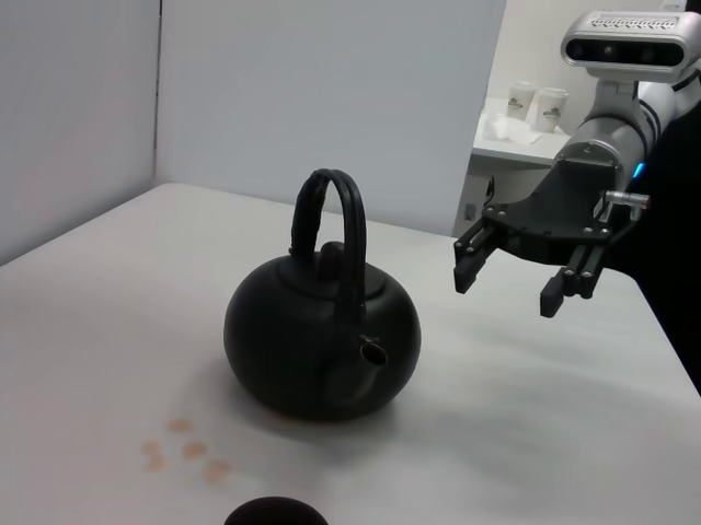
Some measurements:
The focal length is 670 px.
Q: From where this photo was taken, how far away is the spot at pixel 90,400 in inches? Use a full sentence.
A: From the viewpoint of this photo, the spot at pixel 90,400 is 16.7 inches away.
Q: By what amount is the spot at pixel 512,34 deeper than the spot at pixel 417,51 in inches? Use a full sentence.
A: The additional distance from the camera to the spot at pixel 512,34, beyond the spot at pixel 417,51, is 50.4 inches.
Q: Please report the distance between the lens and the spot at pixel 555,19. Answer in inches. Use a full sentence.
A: The distance from the camera to the spot at pixel 555,19 is 78.5 inches.
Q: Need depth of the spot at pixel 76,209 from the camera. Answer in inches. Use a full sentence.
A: Relative to the camera, the spot at pixel 76,209 sits at a depth of 27.4 inches.
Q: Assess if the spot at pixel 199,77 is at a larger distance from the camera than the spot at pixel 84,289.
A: Yes.
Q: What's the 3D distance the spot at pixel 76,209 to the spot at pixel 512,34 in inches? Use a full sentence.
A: The 3D distance between the spot at pixel 76,209 and the spot at pixel 512,34 comes to 66.2 inches.
